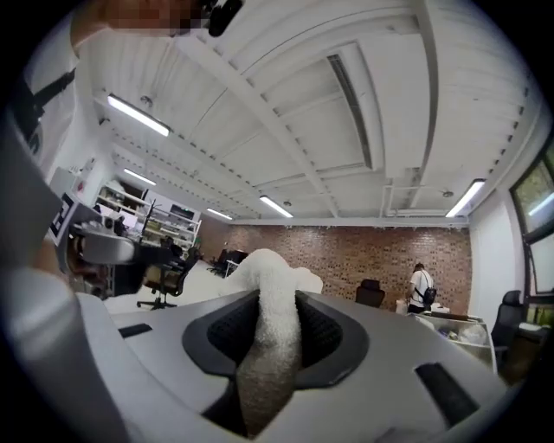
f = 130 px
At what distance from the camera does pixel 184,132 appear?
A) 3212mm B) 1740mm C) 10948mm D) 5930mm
B) 1740mm

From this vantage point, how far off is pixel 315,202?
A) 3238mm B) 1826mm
A) 3238mm

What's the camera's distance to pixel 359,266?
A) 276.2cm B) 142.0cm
A) 276.2cm

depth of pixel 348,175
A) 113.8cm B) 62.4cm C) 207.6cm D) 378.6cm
C) 207.6cm

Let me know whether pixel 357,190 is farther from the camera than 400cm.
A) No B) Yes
A) No

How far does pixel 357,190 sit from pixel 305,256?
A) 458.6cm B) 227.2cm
B) 227.2cm

